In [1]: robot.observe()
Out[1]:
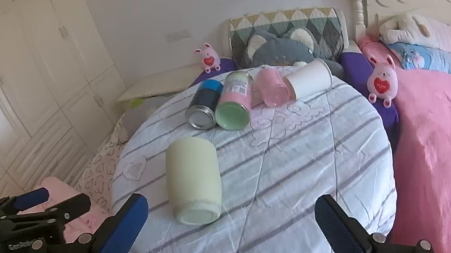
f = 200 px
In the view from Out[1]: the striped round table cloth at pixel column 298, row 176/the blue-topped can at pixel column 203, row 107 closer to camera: the striped round table cloth
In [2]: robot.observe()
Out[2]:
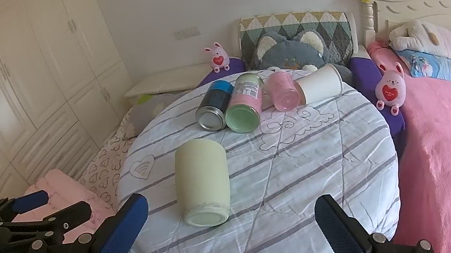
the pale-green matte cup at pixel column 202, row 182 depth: 23.5 centimetres
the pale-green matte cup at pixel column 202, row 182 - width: 7.1 centimetres
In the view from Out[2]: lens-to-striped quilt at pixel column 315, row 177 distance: 26.1 centimetres
